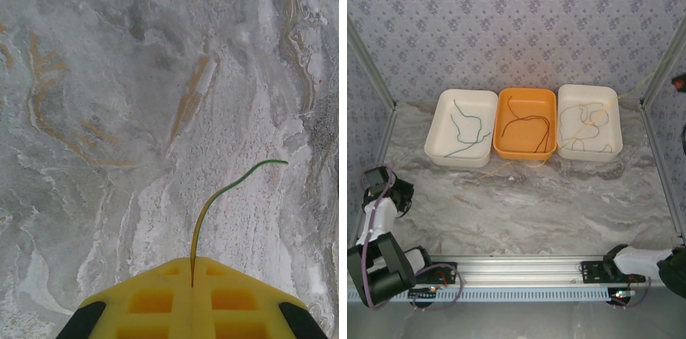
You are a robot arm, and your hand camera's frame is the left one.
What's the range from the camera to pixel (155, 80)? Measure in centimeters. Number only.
13.3

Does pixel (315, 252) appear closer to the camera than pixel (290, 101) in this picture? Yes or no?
No

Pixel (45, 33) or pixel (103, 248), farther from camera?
pixel (103, 248)

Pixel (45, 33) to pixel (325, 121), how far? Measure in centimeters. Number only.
18.0

